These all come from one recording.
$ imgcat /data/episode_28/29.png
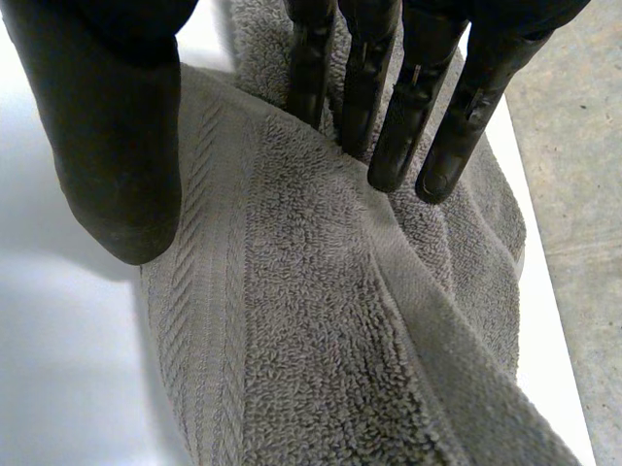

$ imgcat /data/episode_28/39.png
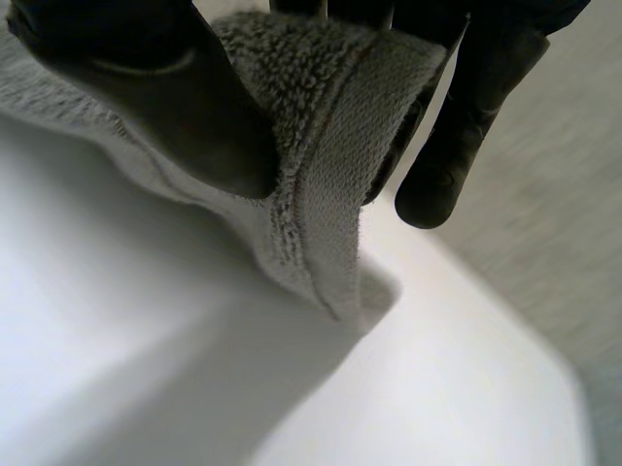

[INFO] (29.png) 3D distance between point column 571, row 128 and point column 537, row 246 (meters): 0.193
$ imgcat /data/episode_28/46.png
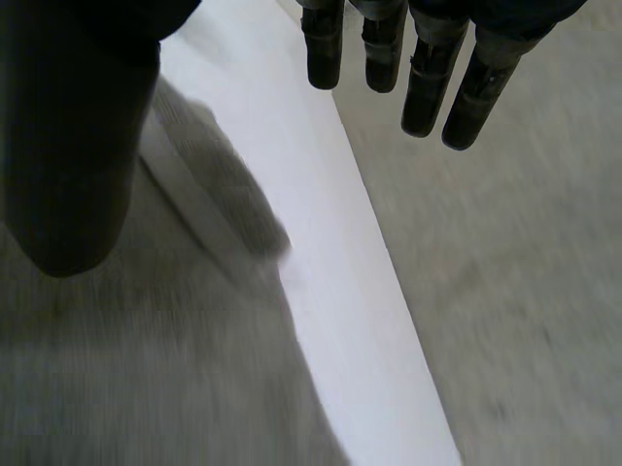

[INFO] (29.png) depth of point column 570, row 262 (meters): 0.543
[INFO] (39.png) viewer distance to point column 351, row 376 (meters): 0.316
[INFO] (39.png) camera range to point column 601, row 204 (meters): 0.532
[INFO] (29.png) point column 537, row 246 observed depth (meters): 0.559
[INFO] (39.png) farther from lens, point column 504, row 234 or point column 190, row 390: point column 504, row 234
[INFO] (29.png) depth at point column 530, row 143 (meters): 0.619
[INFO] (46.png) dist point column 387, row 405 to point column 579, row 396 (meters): 0.259
